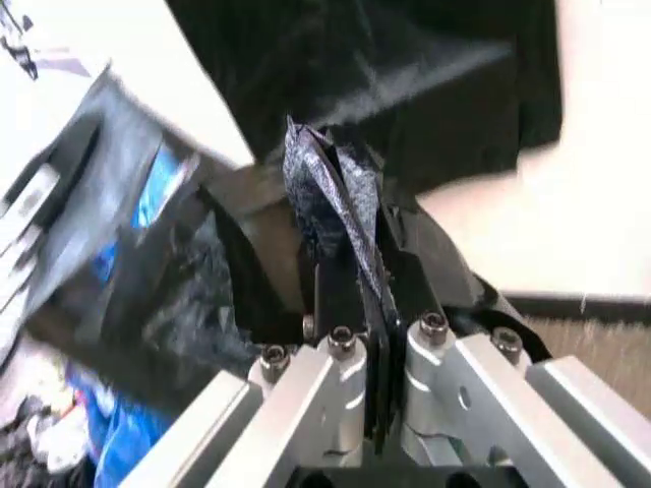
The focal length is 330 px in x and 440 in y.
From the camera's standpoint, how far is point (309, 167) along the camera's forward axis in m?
0.12

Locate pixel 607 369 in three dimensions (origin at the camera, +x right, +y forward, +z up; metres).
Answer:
(0.449, 0.517, -0.146)

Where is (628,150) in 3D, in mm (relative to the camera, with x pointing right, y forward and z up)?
(343, 369, 79)

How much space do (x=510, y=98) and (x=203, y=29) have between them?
0.34 m

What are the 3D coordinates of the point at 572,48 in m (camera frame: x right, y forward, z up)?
(0.250, 0.330, 0.148)

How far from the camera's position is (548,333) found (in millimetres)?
583

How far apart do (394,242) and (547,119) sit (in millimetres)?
341

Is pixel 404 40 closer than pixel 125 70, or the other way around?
pixel 404 40

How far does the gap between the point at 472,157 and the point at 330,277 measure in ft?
1.16

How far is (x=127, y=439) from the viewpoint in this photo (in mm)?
659

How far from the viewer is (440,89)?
361 mm

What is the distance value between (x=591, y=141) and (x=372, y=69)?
0.854 feet

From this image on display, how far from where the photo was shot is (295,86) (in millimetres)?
392

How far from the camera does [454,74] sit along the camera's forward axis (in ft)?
1.15

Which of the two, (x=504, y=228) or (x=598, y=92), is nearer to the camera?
(x=598, y=92)

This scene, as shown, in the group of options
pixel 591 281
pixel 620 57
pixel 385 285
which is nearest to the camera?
pixel 385 285

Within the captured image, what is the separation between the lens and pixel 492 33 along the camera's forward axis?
32.0cm

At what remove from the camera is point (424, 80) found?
0.36 meters

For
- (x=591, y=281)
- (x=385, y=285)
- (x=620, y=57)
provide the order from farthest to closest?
1. (x=591, y=281)
2. (x=620, y=57)
3. (x=385, y=285)

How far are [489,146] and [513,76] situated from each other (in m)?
0.07

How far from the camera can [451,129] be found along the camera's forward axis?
38.5 cm
